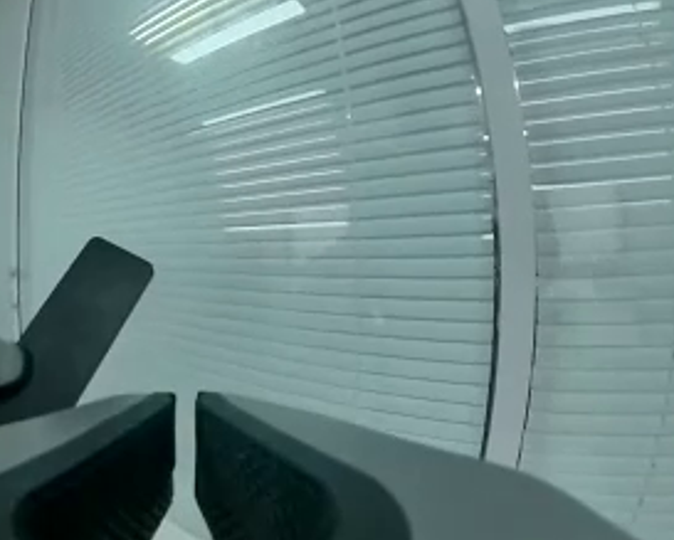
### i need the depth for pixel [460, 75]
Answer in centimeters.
39.6 centimeters

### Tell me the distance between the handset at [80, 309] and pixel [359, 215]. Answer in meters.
0.342 meters

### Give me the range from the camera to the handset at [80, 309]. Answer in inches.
6.7 inches

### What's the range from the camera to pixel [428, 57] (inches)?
15.9 inches

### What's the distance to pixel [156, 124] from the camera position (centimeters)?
55.0 centimeters

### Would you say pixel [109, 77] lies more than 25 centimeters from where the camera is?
yes

